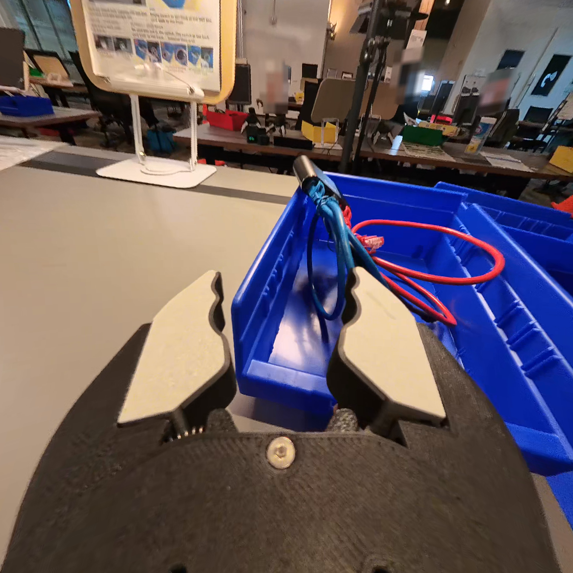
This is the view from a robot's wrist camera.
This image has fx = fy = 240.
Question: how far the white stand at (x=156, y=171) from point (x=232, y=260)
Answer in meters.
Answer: Around 0.388 meters.

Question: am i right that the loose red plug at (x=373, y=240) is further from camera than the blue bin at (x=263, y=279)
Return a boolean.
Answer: True

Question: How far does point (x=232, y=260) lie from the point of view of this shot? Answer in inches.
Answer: Around 13.3 inches.

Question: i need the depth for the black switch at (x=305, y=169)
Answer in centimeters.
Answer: Around 25.8 centimeters.

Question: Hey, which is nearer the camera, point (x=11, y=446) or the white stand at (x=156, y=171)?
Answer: Point (x=11, y=446).

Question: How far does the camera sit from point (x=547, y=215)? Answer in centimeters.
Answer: Around 46.4 centimeters.

